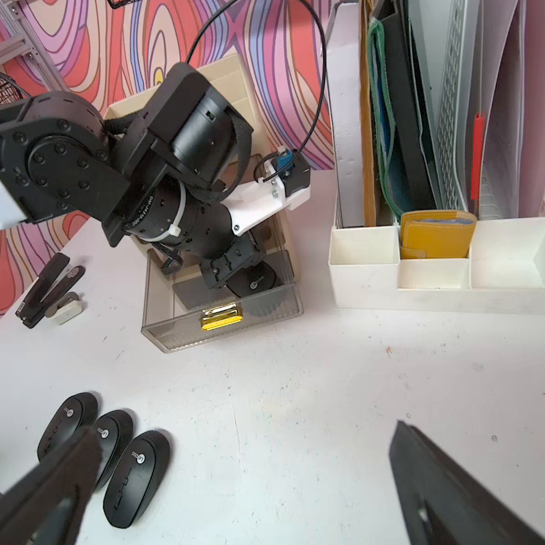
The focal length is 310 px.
[request] if the hand moves 150 mm straight ahead, does it still fall short of the black mouse at (254, 281)
[reply] Yes.
[request] How far do I need to slide sideways to line up with the black mouse at (254, 281)? In mm, please. Use signs: + is right.
[reply] 3
